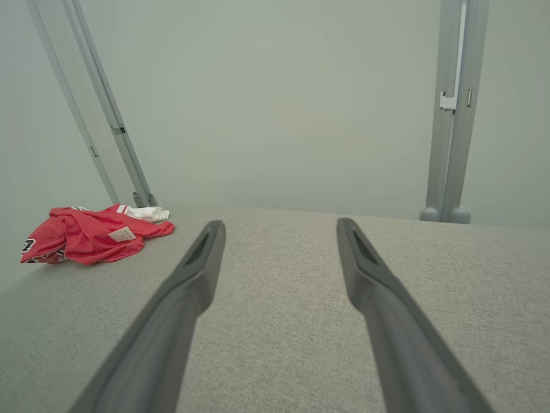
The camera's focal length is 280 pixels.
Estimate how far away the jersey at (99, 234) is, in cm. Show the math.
Physical size ≈ 22.4 cm
Edges: (28, 238), (172, 231)
Apparent size = √((172 - 28)² + (238 - 231)²) = 144 px
Depth = focal length · physical size / apparent size = 280 · 22.4 / 144 = 43.6 cm
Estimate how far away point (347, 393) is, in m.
0.208
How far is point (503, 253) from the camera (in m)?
0.318
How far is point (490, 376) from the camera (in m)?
0.200
